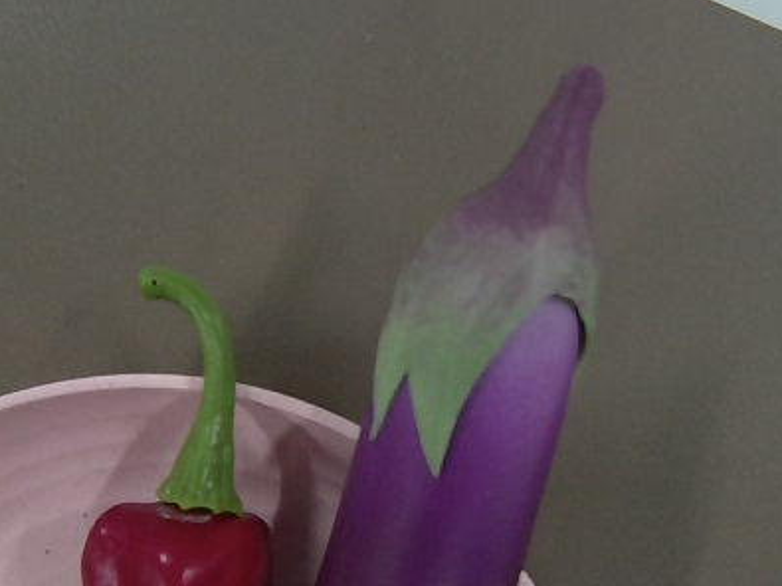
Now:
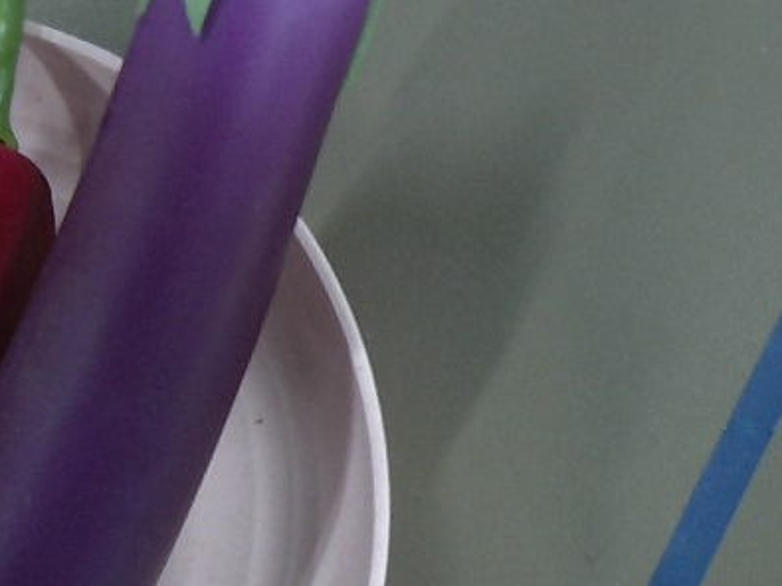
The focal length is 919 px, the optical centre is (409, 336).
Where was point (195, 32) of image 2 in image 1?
[433, 473]
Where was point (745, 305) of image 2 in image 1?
out of view
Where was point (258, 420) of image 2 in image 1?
out of view
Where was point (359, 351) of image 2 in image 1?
out of view
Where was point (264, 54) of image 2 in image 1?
[494, 481]
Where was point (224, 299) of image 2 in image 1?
out of view
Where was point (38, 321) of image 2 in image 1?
out of view
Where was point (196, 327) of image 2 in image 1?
out of view
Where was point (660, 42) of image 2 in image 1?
out of view
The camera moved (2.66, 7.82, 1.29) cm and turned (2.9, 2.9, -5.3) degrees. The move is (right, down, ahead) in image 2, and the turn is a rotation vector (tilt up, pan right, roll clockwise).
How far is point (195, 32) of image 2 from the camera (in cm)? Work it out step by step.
In image 1: (433, 473)
Lens distortion: small
With the camera's turn undone = (433, 473) rotated by (-2.9, -2.9, 5.3) degrees = (371, 520)
Disparity in y = 520 - 32 = 488 px
Pixels from centre = 520 - 336 = 184 px
Depth = (focal length · move down - pixels from centre · move ahead) / disparity = (919 · 7.82 - 184 · 1.29) / 488 = (7186.58 - 237.36) / 488 = 6949.22 / 488 = 14.2 cm
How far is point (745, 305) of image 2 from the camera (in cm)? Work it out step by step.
In image 1: out of view, so can't triangulate
Depth by eye ≈ 21.1 cm
